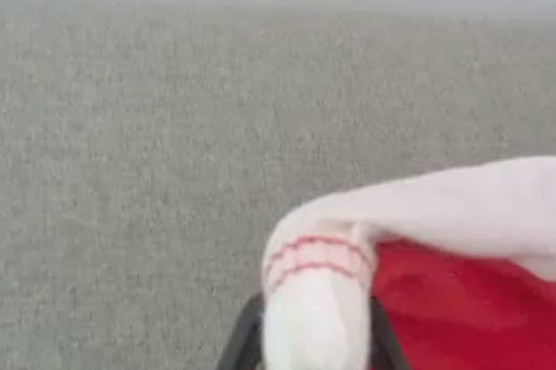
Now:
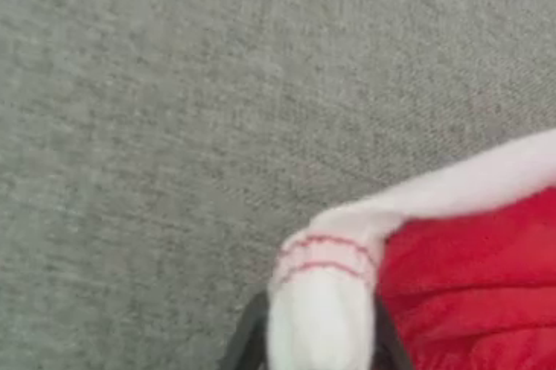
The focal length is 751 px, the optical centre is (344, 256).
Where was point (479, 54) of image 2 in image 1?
hidden
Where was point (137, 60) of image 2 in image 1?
out of view
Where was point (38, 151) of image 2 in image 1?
out of view
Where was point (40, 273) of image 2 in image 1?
out of view
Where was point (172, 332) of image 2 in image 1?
out of view
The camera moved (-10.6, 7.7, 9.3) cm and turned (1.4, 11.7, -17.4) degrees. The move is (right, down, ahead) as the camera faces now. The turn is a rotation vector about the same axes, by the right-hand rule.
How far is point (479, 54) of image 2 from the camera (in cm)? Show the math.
In image 1: hidden, so can't triangulate
Estimated depth ≈ 17.7 cm
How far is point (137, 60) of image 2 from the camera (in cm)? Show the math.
In image 1: out of view, so can't triangulate
Estimated depth ≈ 12.6 cm
